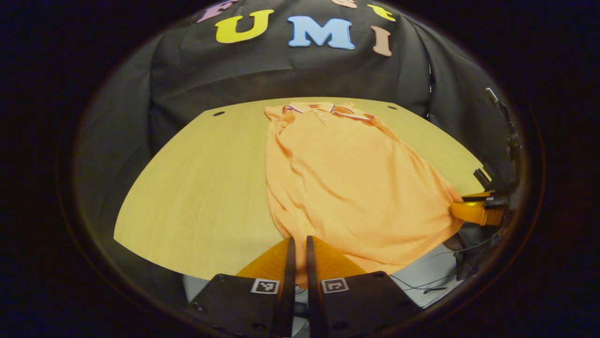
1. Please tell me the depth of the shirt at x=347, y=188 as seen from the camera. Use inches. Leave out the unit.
8.3
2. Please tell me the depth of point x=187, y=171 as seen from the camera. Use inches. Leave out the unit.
9.8
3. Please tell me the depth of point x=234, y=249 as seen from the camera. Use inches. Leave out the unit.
5.5
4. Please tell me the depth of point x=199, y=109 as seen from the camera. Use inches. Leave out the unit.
26.6
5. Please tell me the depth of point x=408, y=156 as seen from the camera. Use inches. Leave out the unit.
10.4
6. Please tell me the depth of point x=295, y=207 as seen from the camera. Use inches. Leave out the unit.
7.4
